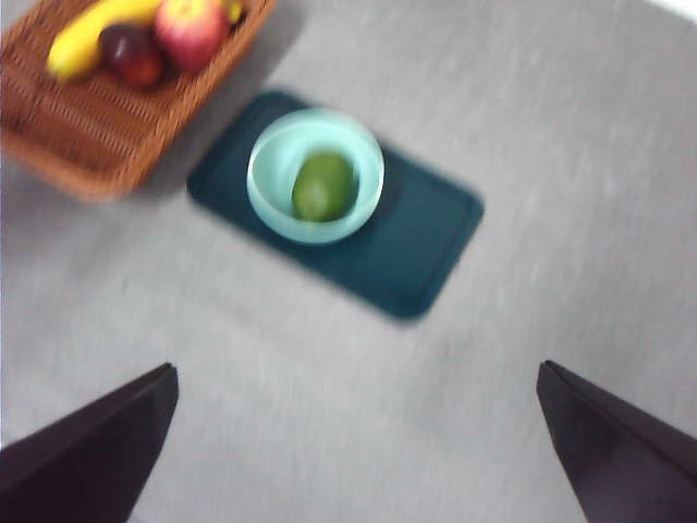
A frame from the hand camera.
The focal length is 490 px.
How far away along the pointing direction is the bowl at pixel (271, 196) from the gripper fingertips in centimetres?
Answer: 33.3
The gripper needs to line up with the bowl at pixel (271, 196); what side-to-side move does that take in centimetres? Positive means right.
Answer: -7.8
